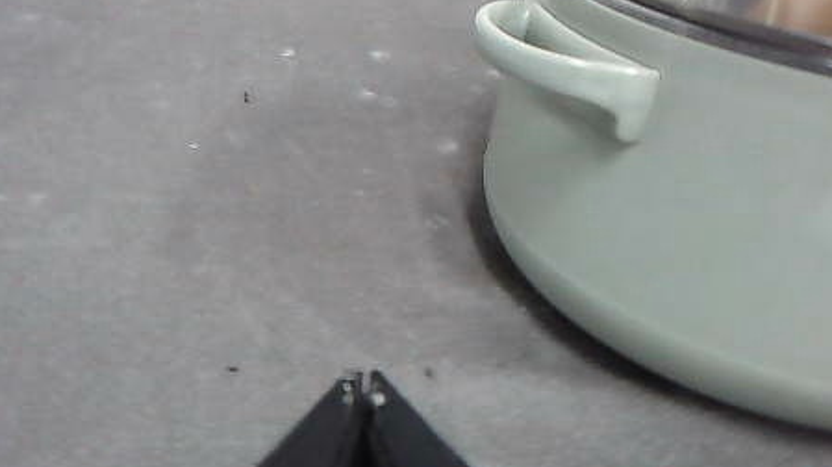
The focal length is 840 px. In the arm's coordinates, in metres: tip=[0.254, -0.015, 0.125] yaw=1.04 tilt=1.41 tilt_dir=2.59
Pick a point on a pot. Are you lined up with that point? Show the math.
Pot: at (719, 210)
Spot straight below the gripper: below the image
Offset right in the image ≈ 0.113 m
Offset up in the image ≈ 0.126 m
Image right, in the arm's axes = (cos(yaw), sin(yaw)) = (cos(1.04), sin(1.04)) = (0.506, 0.862)
Image up, in the arm's axes = (-sin(yaw), cos(yaw)) = (-0.862, 0.506)
Move = offset right × image right + offset up × image up = 0.113 × (0.506, 0.862) + 0.126 × (-0.862, 0.506) = (-0.051, 0.161) m
Target = tip + move = (0.254, -0.015) + (-0.051, 0.161) = (0.203, 0.146) m
Length of the move = √((-0.051)² + 0.161²) = 0.169 m
Lined up (within 0.02 m)? 0.169 ≥ 0.02, so no
